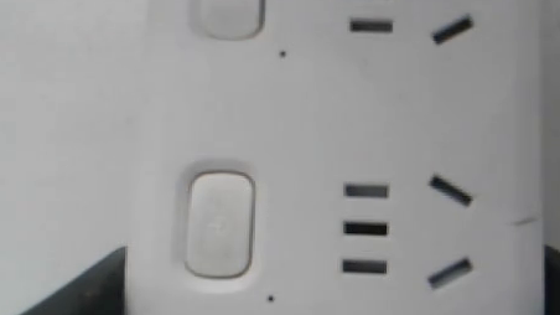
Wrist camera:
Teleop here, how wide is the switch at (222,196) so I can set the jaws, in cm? Somewhere near 1.0 centimetres.
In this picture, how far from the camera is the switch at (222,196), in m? The switch at (222,196) sits about 0.098 metres away.
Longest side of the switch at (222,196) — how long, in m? Estimated 0.017 metres.
